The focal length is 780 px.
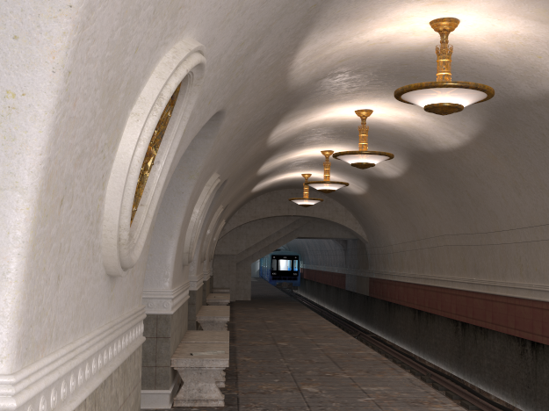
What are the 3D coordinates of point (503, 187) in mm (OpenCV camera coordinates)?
(3792, -299, 12709)

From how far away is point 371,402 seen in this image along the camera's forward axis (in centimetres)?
853

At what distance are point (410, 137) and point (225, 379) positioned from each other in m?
6.18

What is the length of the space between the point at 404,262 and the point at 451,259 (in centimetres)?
477

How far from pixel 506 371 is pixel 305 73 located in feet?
26.4

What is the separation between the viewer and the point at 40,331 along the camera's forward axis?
2.54 m

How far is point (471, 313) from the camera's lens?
1590 cm

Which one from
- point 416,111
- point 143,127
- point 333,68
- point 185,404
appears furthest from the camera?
point 416,111

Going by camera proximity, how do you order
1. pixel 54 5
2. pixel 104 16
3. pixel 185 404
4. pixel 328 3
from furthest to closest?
pixel 185 404 > pixel 328 3 > pixel 104 16 > pixel 54 5

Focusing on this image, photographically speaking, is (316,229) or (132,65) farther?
(316,229)

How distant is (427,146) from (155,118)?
441 inches

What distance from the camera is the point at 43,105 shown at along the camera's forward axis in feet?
7.16

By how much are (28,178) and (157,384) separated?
623cm

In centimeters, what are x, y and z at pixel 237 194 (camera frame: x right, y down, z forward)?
(-89, -26, 1898)

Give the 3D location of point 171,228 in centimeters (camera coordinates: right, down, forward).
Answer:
(-107, 24, 819)

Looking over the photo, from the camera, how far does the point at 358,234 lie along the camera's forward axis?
2719 centimetres

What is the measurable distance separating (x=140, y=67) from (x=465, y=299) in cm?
1420

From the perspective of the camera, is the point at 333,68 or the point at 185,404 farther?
the point at 333,68

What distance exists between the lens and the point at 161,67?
3460 mm

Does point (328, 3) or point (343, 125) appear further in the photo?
point (343, 125)

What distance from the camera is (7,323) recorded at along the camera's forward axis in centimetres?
223

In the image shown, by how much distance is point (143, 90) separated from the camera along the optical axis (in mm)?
3380

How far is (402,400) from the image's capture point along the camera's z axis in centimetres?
865
